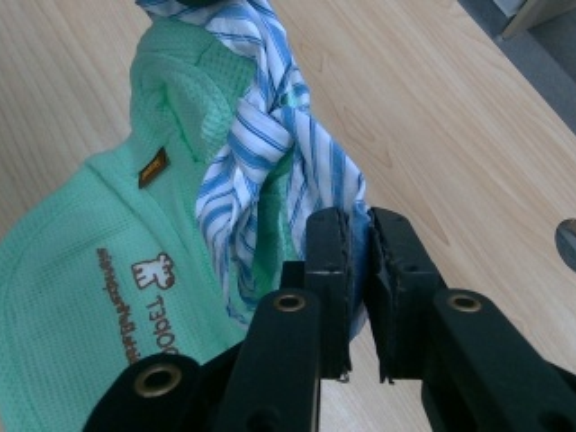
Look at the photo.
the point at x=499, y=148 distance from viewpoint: 32 cm
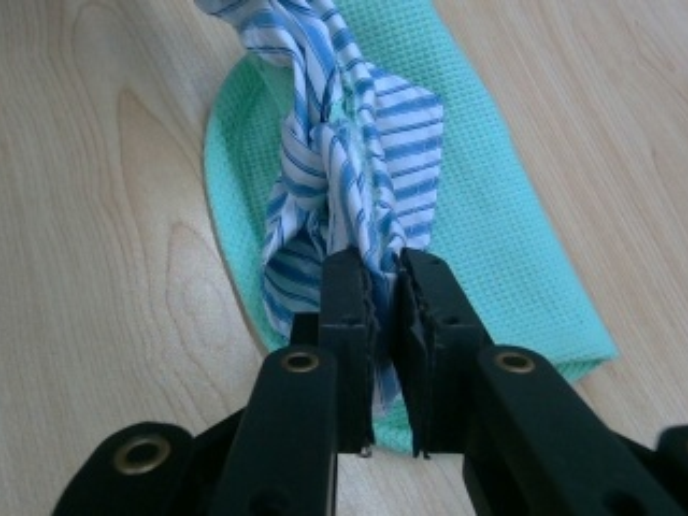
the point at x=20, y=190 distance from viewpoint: 15 cm
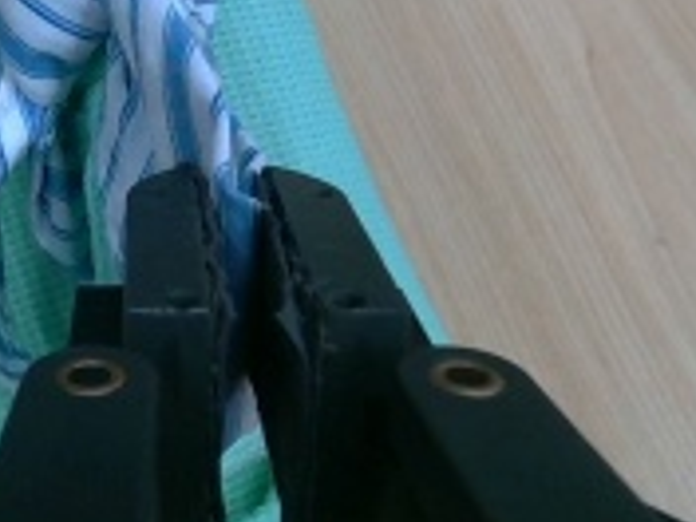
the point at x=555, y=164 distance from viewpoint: 24 cm
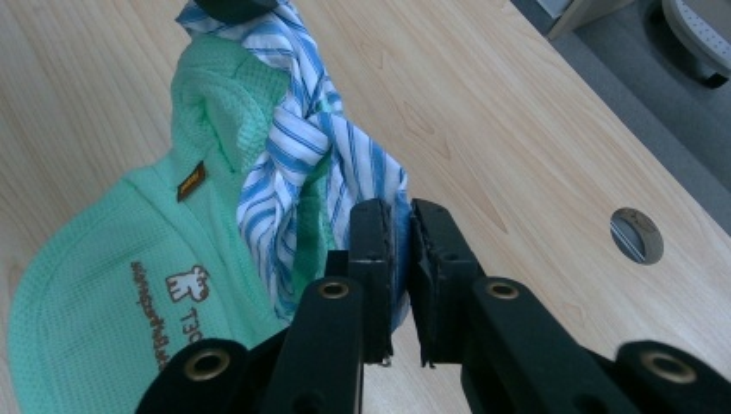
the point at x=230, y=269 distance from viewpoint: 22 cm
